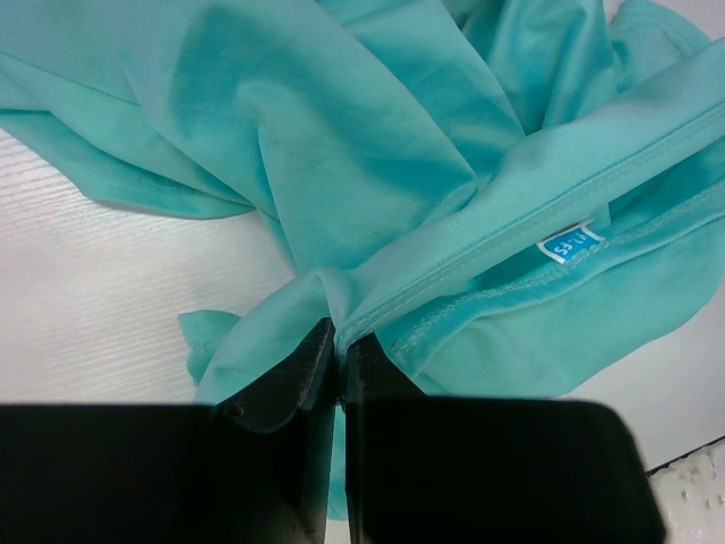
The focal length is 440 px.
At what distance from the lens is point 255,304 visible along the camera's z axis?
231 mm

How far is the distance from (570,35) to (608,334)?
14.7cm

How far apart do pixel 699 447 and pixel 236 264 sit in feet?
1.068

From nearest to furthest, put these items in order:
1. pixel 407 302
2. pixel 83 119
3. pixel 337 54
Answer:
1. pixel 407 302
2. pixel 337 54
3. pixel 83 119

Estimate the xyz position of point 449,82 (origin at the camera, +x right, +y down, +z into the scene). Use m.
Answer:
(0.044, -0.094, 0.211)

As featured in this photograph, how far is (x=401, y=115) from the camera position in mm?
185

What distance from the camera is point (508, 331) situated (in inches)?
6.91

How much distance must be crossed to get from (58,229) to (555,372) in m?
0.240

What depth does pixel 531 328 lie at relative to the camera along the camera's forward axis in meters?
0.179

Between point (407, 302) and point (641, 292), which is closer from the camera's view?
point (407, 302)

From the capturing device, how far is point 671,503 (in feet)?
0.951

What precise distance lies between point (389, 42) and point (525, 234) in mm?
114

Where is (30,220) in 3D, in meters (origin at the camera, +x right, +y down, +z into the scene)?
(-0.155, -0.028, 0.207)

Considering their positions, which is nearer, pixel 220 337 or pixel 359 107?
pixel 359 107

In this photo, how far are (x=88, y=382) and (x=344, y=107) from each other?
176 millimetres

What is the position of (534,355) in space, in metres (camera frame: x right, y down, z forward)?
(0.074, 0.032, 0.186)

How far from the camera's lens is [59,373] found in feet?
0.687

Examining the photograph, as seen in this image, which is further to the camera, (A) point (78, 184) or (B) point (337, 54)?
(A) point (78, 184)

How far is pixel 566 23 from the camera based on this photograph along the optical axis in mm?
216

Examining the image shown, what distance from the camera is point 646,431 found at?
0.937ft

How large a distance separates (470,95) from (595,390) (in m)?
0.195

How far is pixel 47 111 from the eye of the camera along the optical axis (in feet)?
0.673

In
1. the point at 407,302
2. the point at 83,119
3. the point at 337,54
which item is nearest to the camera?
the point at 407,302
